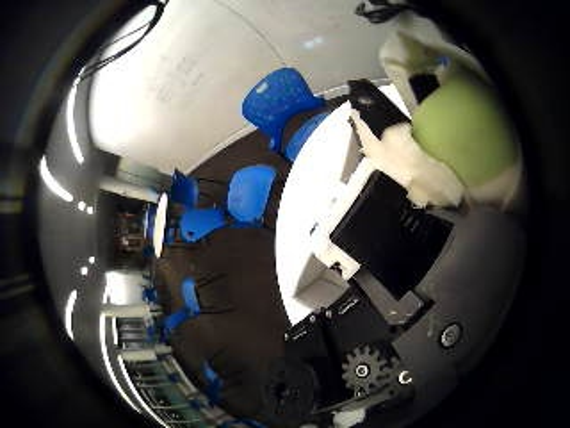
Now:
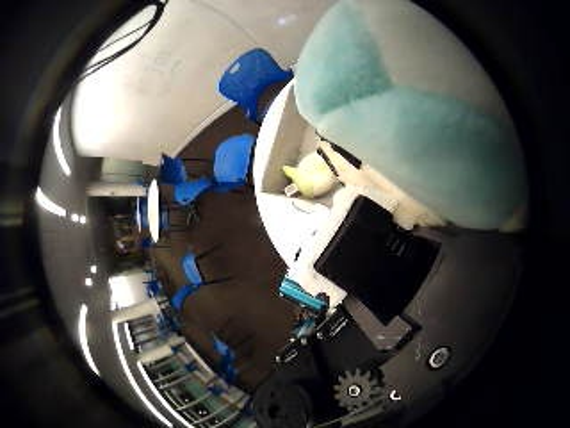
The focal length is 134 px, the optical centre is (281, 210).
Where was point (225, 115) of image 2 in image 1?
[246, 138]
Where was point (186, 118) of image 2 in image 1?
[205, 136]
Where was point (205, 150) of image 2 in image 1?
[221, 173]
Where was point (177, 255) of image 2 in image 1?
[178, 271]
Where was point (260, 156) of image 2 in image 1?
[288, 211]
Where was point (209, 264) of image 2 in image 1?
[210, 293]
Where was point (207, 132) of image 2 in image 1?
[225, 154]
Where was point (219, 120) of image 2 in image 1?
[240, 143]
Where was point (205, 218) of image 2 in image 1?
[213, 244]
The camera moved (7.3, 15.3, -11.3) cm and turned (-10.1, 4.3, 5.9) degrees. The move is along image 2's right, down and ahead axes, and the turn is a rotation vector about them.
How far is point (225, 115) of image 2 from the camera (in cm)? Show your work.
Match in image 1: (246, 138)
Lens distortion: too large to triangulate
Estimated depth ≈ 188.9 cm
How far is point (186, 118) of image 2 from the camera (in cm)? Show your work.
Match in image 1: (205, 136)
Lens distortion: too large to triangulate
Estimated depth ≈ 182.5 cm
